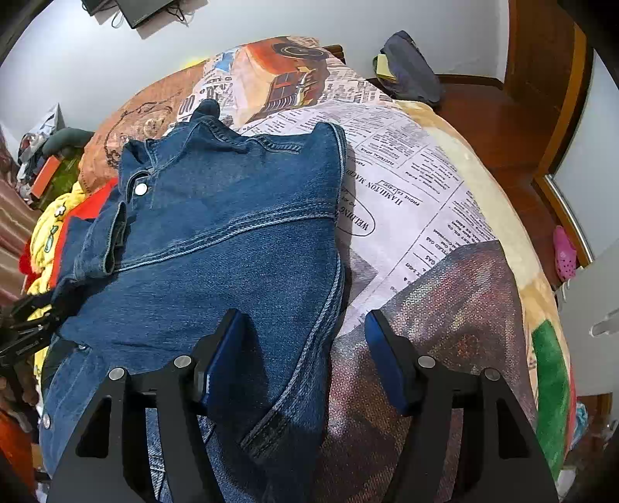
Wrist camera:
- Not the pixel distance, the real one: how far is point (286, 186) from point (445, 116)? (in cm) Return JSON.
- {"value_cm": 131.5}
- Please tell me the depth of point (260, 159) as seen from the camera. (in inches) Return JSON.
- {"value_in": 8.3}
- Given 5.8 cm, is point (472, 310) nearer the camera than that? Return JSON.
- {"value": false}
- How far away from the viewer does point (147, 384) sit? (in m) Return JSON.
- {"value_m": 0.061}
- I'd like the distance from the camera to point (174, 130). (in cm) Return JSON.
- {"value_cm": 27.3}
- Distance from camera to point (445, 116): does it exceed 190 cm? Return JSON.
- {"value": false}
